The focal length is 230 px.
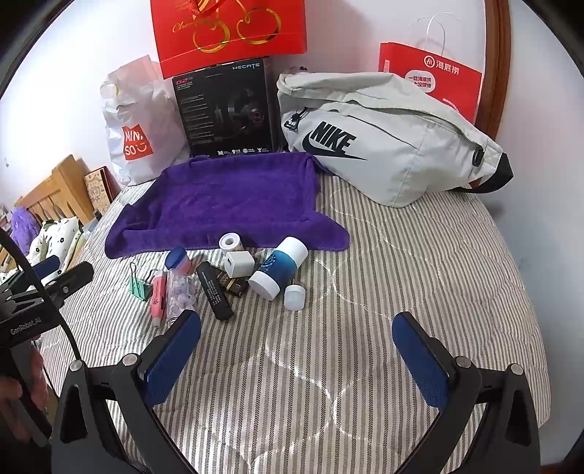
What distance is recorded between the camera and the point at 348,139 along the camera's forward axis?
327 millimetres

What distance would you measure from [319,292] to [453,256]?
0.215 m

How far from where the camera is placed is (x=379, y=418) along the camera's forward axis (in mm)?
161

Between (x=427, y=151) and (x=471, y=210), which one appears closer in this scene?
(x=427, y=151)

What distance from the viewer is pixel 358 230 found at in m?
0.321

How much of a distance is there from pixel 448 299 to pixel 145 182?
2.260 feet

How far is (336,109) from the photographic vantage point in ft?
1.123

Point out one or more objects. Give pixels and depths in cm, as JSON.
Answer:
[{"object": "purple towel", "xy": [226, 204], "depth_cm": 37.1}, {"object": "striped bedding", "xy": [420, 274], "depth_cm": 26.6}, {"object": "small white cap", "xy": [294, 297], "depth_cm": 24.0}, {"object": "black stick", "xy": [214, 290], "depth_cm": 25.1}, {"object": "blue-and-white bottle", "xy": [278, 267], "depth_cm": 25.0}, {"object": "white charger cube", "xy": [239, 264], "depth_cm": 26.1}]

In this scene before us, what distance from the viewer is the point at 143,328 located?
23.1cm

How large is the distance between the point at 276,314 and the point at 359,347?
3.90 inches

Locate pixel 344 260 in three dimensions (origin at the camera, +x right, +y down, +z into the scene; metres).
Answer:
(0.062, 0.017, 0.288)

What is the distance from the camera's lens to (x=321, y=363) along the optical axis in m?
0.206

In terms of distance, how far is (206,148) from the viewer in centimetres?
47.6

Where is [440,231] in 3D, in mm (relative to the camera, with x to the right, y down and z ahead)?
(234, -26, 313)

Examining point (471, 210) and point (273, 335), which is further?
point (471, 210)

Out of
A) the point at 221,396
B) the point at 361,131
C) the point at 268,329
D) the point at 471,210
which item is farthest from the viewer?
the point at 471,210

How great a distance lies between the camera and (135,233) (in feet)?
0.978

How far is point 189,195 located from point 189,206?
1.45 inches
